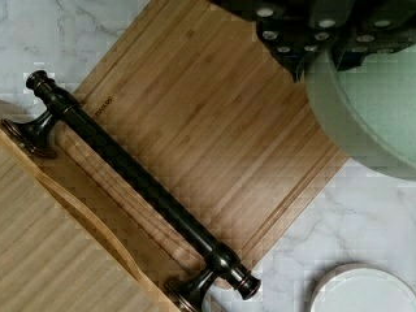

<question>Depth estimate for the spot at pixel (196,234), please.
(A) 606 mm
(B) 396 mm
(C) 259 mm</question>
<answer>(B)</answer>
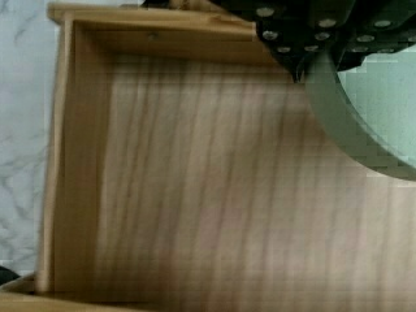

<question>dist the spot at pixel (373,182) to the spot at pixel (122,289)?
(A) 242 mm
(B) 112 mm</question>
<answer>(A)</answer>
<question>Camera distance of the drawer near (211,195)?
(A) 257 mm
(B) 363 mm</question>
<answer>(B)</answer>
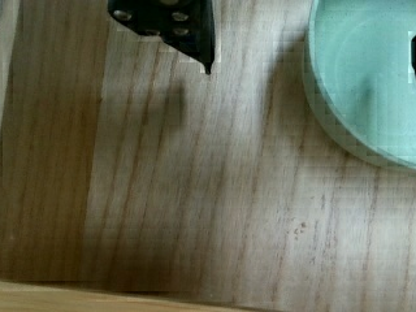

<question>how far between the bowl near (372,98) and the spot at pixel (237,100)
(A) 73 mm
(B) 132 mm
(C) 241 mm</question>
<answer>(A)</answer>
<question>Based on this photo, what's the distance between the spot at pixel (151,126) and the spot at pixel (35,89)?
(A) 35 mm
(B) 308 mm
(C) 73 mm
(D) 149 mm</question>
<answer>(C)</answer>
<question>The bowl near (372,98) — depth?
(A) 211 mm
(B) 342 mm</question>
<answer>(A)</answer>
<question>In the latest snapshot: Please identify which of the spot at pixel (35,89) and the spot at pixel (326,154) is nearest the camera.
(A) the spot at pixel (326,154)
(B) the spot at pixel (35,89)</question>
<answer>(B)</answer>
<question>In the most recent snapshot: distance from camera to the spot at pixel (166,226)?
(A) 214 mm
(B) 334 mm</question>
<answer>(A)</answer>
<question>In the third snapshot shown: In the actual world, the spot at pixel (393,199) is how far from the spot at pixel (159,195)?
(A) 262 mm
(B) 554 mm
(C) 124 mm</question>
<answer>(C)</answer>
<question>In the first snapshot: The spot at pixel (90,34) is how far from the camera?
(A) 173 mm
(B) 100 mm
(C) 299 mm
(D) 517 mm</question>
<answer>(D)</answer>
